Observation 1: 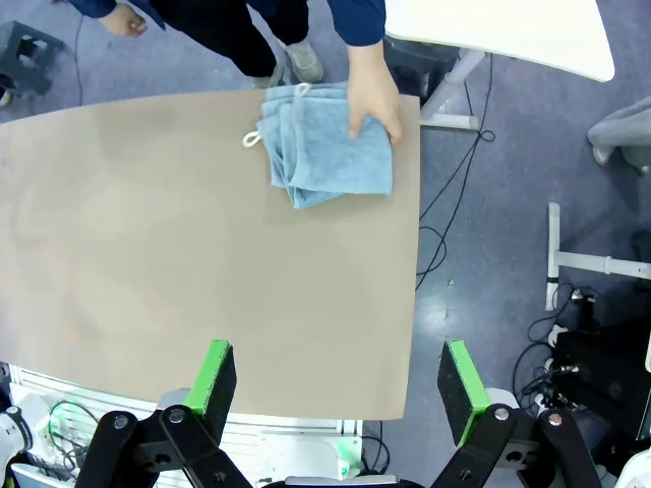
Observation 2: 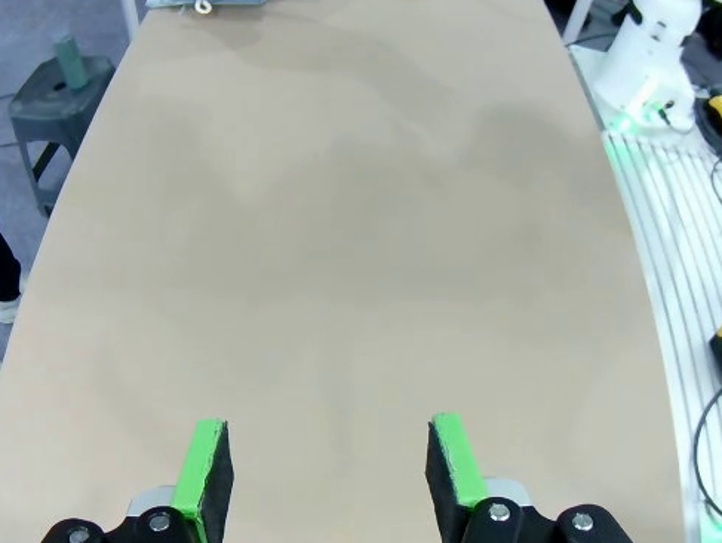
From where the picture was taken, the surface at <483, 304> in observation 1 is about 153 centimetres away.
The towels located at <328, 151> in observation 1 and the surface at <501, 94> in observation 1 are 133 centimetres apart.
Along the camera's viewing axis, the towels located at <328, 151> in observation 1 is 60 centimetres out.
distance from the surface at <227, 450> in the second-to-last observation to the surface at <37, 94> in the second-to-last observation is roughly 208 centimetres
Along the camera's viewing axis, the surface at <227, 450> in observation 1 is 79 centimetres out.
